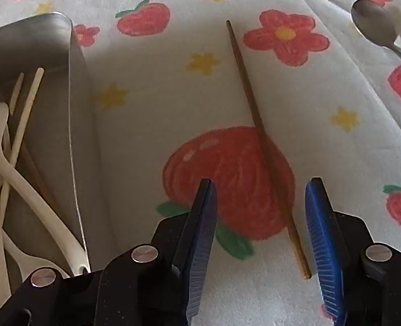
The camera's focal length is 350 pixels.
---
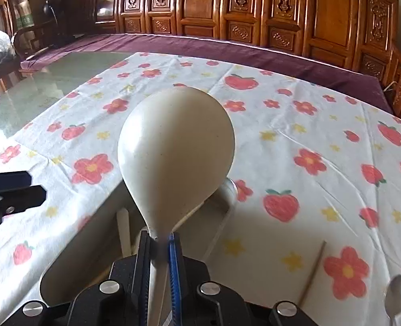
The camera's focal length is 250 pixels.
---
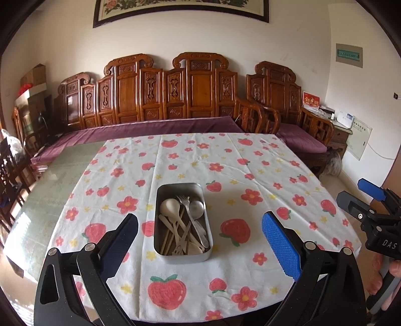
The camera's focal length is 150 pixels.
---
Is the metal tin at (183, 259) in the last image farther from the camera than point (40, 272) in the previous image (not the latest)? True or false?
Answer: True
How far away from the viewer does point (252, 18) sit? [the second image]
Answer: 1091 mm
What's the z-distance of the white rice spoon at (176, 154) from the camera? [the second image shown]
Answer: 96 mm
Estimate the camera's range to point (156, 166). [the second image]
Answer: 97 mm
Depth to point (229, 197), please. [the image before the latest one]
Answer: 268 mm
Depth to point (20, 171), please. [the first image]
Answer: 212 mm
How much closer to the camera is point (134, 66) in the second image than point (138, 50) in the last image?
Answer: 408 mm
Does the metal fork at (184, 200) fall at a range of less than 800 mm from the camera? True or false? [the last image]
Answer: True
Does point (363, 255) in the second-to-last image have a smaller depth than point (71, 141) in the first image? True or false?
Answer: False
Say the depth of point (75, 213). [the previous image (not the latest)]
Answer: 291 mm
